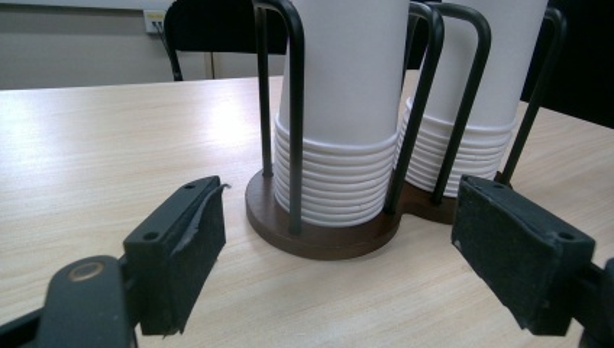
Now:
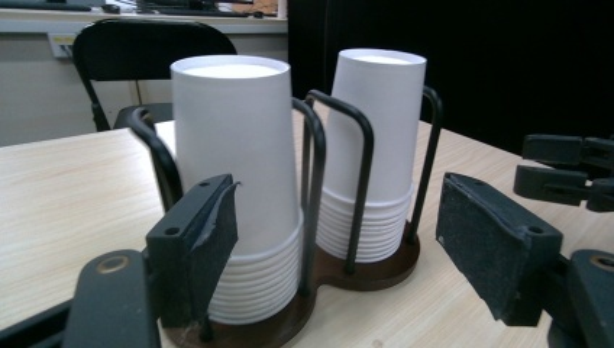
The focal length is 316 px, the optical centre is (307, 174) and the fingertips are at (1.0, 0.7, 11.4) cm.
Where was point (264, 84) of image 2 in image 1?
out of view
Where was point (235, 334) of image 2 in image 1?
[322, 232]
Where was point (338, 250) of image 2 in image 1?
[425, 181]
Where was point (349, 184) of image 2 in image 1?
[449, 107]
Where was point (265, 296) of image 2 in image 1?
[355, 199]
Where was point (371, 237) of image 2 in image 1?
[465, 167]
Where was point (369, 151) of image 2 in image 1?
[483, 58]
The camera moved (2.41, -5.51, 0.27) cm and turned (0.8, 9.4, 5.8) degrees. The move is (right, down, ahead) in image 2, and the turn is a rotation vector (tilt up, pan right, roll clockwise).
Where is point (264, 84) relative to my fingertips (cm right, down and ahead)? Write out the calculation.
In image 1: out of view, so can't triangulate
Estimated depth ≈ 13.3 cm
Right of the camera = (x − centre x) × depth / focal length = (264 − 307) × 13.3 / 316 = -1.8 cm
Down from the camera = (y − centre y) × depth / focal length = (84 − 174) × 13.3 / 316 = -3.8 cm
Offset = (right, down, depth) − fingertips = (-1.8, -3.8, 13.3) − (1.0, 0.7, 11.4) = (-2.8, -4.5, 1.9) cm
If I closed now, would that point be between the fingertips? no
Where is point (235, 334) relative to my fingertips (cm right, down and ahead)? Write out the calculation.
In image 1: (322, 232)
Lens distortion: small
Corrected for the turn = (322, 232) rotated by (-0.8, -9.4, -5.8) degrees = (276, 238)
Parallax in y = 238 − 334 = -96 px
Pixels from centre = 238 − 174 = 64 px
Depth = (focal length × move down − pixels from centre × move ahead) / parallax = (316 × (-5.51) − 64 × 0.27) / (-96) = (-1741.16 − 17.28) / (-96) = -1758.44 / (-96) = 18.3 cm
Right of the camera = (x − centre x) × depth / focal length = (235 − 307) × 18.3 / 316 = -4.2 cm
Down from the camera = (y − centre y) × depth / focal length = (334 − 174) × 18.3 / 316 = 9.3 cm
Offset = (right, down, depth) − fingertips = (-4.2, 9.3, 18.3) − (1.0, 0.7, 11.4) = (-5.2, 8.6, 6.9) cm
If I closed now, would that point be between the fingertips? no
